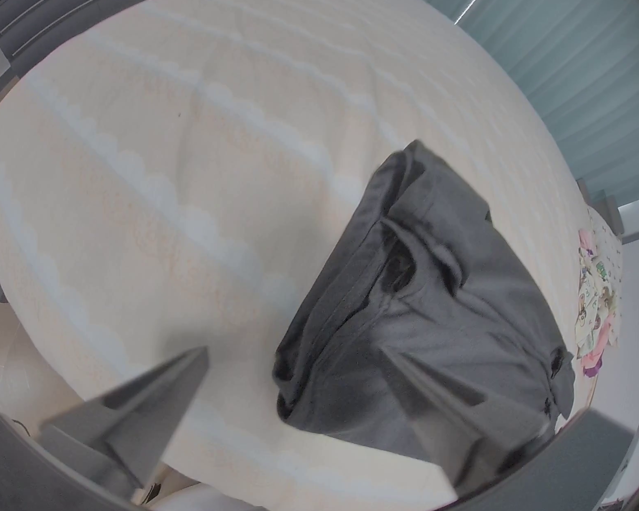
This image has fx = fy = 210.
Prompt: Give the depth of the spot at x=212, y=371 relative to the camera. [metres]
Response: 0.087m

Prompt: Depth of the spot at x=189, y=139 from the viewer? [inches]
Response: 4.0in

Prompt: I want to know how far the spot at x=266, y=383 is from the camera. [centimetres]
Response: 9.5cm

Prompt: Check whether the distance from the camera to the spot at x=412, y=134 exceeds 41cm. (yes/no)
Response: no

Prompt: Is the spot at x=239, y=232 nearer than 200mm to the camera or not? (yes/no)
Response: yes

